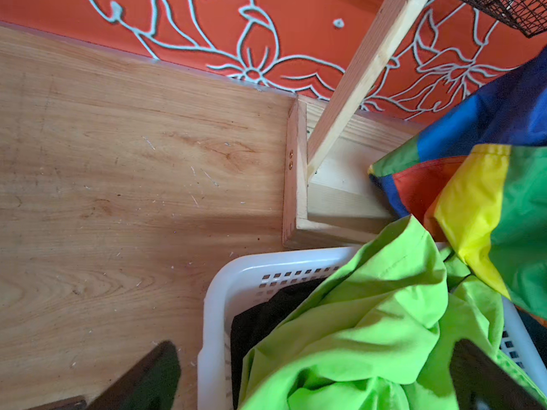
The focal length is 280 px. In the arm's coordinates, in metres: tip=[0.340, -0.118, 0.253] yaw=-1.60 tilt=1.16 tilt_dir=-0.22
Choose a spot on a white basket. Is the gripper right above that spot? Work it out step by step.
White basket: at (253, 277)
Going straight down, the gripper lands at: (232, 389)
Offset right in the picture ≈ 0.005 m
Offset up in the picture ≈ 0.076 m
Picture right, in the arm's axes = (cos(yaw), sin(yaw)) = (cos(-1.60), sin(-1.60)) = (-0.029, -1.000)
Picture up, in the arm's axes = (-sin(yaw), cos(yaw)) = (1.000, -0.029)
Move = offset right · picture right + offset up · picture up = 0.005 · (-0.029, -1.000) + 0.076 · (1.000, -0.029) = (0.076, -0.007) m
Target = tip + move = (0.340, -0.118) + (0.076, -0.007) = (0.416, -0.125) m
Length of the move = √(0.076² + (-0.007)²) = 0.076 m
Lined up (within 0.02 m)? 0.076 ≥ 0.02, so no
